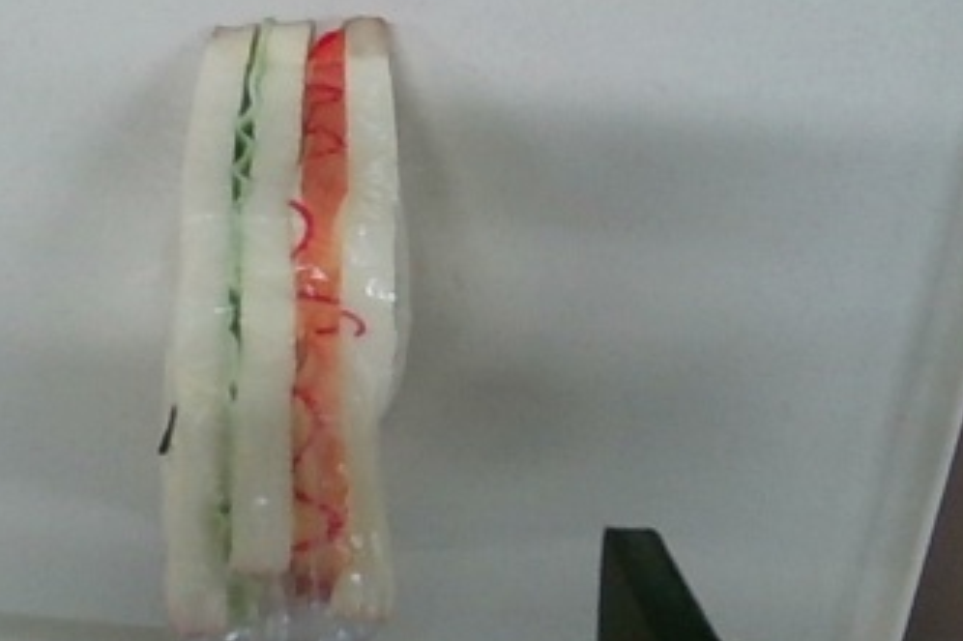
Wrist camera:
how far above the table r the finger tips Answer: around 6.0 inches
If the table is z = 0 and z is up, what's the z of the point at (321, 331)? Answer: around 2.7 inches
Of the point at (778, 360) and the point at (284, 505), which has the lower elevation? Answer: the point at (778, 360)
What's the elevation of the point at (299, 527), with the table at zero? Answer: around 3.5 inches
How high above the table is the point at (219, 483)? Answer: around 3.3 inches
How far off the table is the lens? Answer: around 11.8 inches
